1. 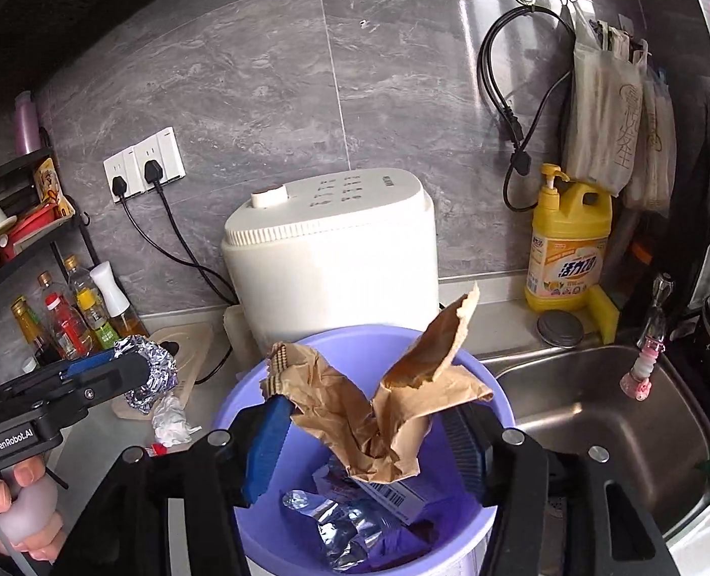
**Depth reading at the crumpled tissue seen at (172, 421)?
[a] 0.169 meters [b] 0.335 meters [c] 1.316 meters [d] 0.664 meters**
[b] 0.335 meters

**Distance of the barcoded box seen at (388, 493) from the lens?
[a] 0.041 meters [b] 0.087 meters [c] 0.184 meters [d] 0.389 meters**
[c] 0.184 meters

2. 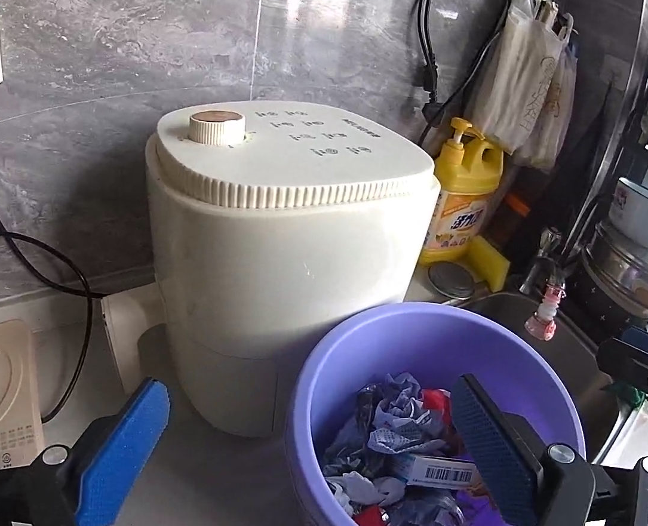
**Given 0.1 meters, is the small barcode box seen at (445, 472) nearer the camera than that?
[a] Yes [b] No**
[b] No

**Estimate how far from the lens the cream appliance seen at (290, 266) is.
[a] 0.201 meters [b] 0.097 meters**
[a] 0.201 meters

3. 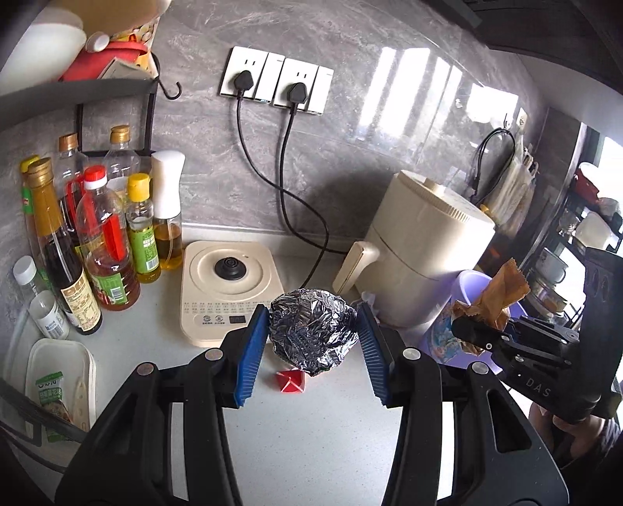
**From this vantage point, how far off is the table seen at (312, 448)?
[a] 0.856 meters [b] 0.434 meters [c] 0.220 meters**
[c] 0.220 meters

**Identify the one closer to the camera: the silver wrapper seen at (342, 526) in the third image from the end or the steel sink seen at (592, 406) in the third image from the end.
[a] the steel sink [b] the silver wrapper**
[b] the silver wrapper

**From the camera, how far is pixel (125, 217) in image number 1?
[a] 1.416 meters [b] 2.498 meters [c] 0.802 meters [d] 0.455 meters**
[d] 0.455 meters

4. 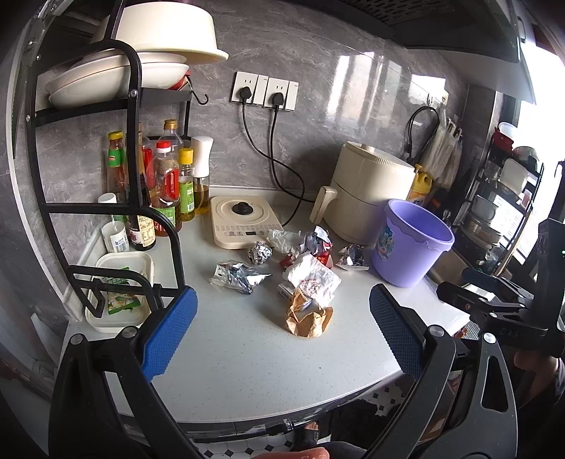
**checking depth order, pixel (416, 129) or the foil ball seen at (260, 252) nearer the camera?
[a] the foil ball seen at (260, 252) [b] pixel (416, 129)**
[a] the foil ball seen at (260, 252)

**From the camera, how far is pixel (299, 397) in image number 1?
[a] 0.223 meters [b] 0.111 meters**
[b] 0.111 meters

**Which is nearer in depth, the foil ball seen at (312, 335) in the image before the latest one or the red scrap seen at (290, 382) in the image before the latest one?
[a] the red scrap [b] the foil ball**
[b] the foil ball

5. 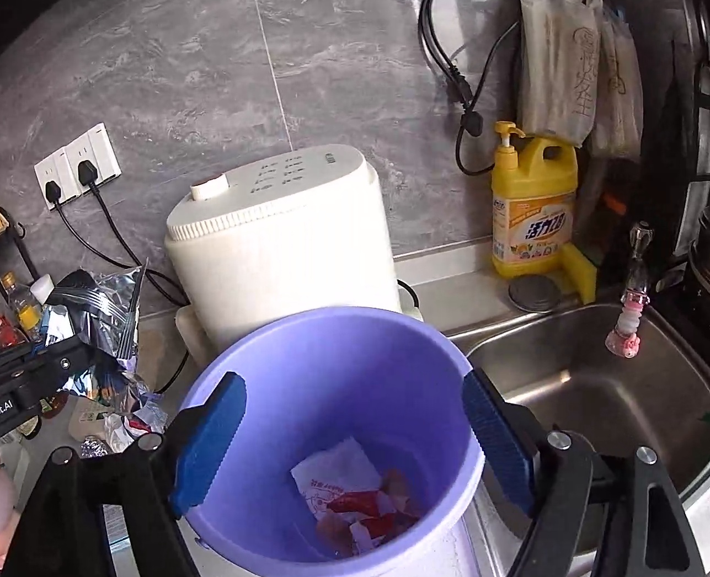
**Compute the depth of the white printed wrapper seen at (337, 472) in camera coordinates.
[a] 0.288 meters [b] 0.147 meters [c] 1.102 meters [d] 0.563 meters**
[a] 0.288 meters

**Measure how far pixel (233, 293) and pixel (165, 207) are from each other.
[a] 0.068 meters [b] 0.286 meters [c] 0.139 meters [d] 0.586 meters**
[b] 0.286 meters

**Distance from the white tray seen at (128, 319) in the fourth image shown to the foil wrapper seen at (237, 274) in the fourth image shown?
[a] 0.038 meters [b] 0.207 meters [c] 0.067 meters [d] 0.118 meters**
[b] 0.207 meters

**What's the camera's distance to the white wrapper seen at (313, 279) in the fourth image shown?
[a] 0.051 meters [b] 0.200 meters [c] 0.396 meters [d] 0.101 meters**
[c] 0.396 meters

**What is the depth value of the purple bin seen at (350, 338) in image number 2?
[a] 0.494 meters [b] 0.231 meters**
[b] 0.231 meters

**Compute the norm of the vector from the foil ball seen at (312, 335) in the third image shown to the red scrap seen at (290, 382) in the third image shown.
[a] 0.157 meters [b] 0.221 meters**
[b] 0.221 meters

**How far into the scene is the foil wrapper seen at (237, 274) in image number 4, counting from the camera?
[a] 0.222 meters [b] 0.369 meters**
[b] 0.369 meters

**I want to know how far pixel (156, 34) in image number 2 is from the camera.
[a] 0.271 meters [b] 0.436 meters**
[a] 0.271 meters

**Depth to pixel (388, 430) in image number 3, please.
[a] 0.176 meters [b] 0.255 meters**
[b] 0.255 meters

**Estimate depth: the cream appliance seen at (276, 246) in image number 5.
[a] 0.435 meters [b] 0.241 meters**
[b] 0.241 meters

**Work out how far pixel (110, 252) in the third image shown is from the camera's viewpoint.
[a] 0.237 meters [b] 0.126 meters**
[a] 0.237 meters

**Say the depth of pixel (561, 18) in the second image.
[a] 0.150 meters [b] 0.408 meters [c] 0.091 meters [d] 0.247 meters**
[b] 0.408 meters

